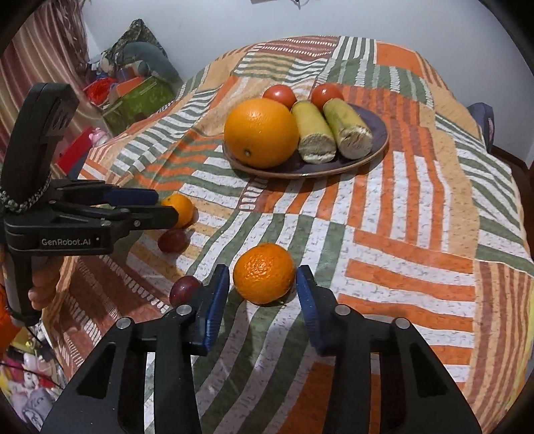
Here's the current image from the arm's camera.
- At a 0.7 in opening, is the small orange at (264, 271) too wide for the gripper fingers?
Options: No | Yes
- Yes
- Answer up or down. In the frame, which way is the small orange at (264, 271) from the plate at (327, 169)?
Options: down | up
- down
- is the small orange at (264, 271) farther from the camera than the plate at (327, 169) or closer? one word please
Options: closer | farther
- closer
